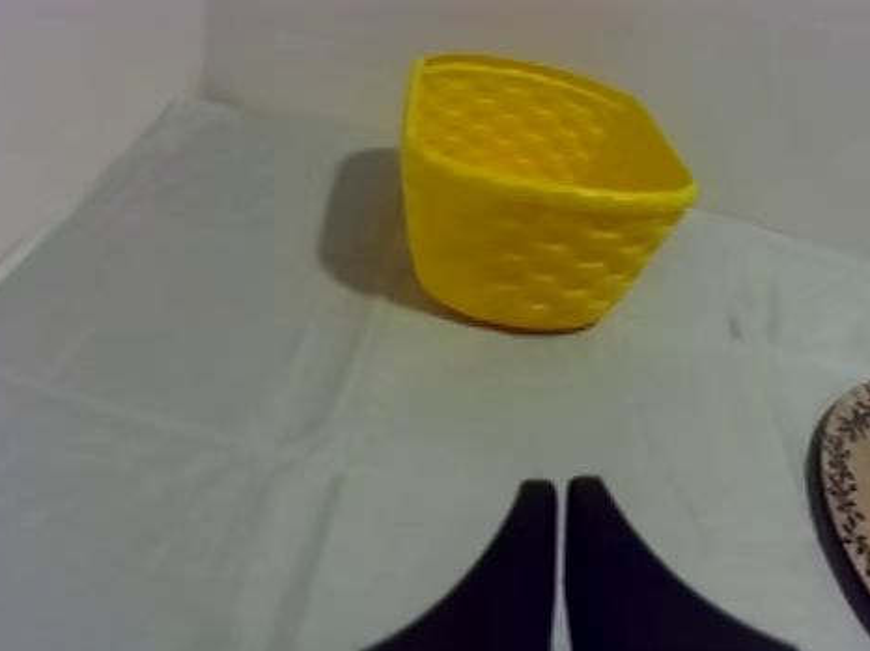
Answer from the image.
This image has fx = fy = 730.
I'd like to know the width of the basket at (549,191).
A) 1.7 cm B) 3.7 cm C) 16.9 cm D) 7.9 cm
C

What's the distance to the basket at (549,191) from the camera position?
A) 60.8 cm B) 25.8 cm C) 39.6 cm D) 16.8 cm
C

